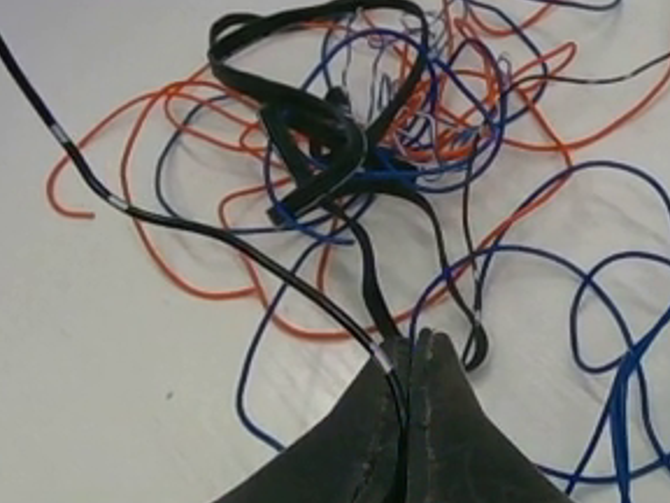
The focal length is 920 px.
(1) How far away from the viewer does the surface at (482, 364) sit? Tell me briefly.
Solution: The estimated depth of the surface at (482, 364) from the camera is 277 mm.
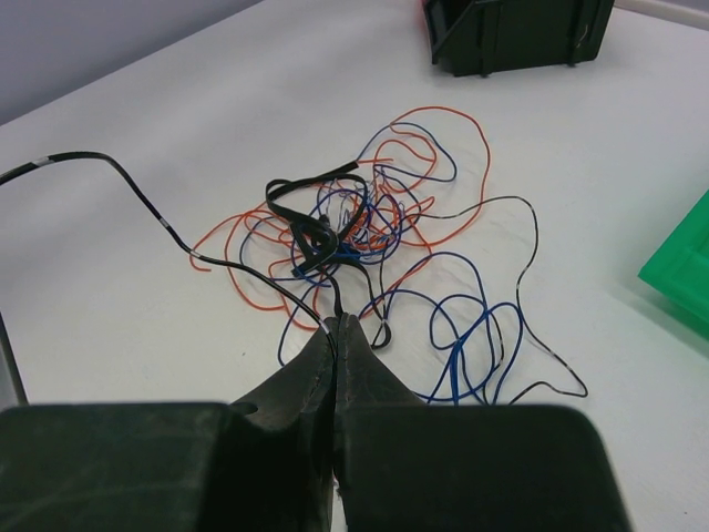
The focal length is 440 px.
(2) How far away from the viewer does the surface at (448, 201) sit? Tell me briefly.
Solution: The estimated depth of the surface at (448, 201) from the camera is 358 mm.
